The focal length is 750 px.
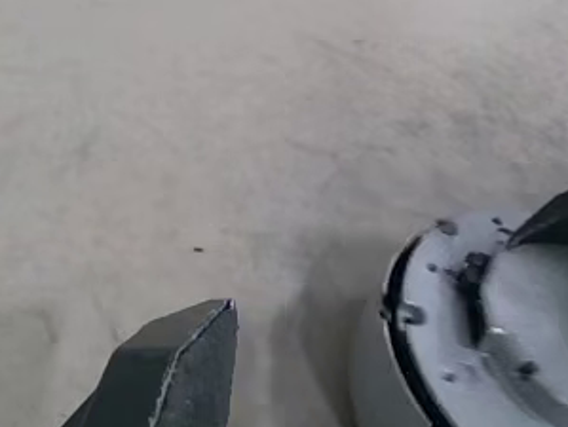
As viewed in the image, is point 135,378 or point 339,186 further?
point 339,186

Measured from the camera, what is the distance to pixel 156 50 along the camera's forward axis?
0.201 m

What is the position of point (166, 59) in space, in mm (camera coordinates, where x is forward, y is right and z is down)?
(199, -30, -40)

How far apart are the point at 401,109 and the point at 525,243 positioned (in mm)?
79

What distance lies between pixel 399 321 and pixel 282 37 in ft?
0.406

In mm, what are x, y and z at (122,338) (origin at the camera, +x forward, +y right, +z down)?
(128, -27, 21)

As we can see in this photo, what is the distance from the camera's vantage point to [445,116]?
22.5 cm

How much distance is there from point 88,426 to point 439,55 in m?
0.207

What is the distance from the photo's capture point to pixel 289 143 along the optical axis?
0.192 meters

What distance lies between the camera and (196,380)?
0.311 feet

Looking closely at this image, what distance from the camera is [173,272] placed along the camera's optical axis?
0.486ft

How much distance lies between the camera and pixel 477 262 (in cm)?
14.4

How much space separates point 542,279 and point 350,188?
0.061 metres

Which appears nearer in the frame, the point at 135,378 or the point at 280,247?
the point at 135,378

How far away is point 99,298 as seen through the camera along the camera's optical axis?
136mm

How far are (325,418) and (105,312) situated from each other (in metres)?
0.043

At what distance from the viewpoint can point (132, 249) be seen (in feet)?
0.490

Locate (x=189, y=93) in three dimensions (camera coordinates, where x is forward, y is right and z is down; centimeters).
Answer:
(19.3, -2.4, -3.0)

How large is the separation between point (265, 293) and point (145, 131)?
0.170 feet

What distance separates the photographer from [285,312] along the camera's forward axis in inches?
5.87
